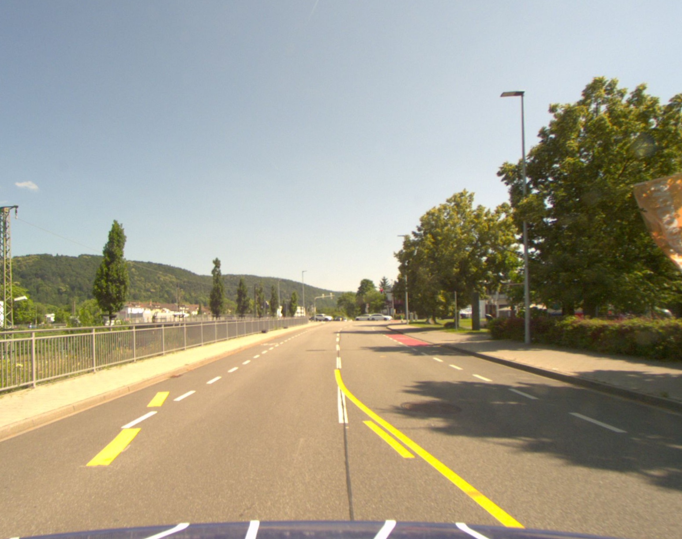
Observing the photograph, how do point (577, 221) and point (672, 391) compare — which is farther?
point (577, 221)

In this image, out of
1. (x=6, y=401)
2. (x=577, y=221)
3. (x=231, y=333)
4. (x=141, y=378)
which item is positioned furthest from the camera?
(x=231, y=333)

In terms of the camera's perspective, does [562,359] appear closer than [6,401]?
No

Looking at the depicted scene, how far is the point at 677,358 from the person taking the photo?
37.5 ft

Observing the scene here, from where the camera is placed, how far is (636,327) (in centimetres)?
1275

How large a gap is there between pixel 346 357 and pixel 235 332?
12877 millimetres

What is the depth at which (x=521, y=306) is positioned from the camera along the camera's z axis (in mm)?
22239

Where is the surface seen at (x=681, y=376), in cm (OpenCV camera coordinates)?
(707, 241, 1020)

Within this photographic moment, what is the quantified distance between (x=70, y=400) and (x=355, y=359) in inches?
395

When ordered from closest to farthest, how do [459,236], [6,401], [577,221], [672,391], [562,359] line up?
[6,401] → [672,391] → [562,359] → [577,221] → [459,236]

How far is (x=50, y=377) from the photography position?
960 cm

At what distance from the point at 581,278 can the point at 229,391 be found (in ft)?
46.6

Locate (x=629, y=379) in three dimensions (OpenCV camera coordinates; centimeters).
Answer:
(599, 246, 996)

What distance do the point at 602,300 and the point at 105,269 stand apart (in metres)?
19.1

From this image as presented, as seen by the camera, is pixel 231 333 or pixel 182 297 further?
pixel 231 333

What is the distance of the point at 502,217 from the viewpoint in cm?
3388

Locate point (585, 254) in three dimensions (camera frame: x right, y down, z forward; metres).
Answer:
(8.94, -0.39, 17.97)

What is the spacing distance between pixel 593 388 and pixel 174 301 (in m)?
19.1

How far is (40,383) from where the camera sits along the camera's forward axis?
790cm

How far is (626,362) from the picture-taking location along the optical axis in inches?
492

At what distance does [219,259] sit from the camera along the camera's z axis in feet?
95.5

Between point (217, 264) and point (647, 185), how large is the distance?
75.5 ft

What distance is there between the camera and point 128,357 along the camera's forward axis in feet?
40.8
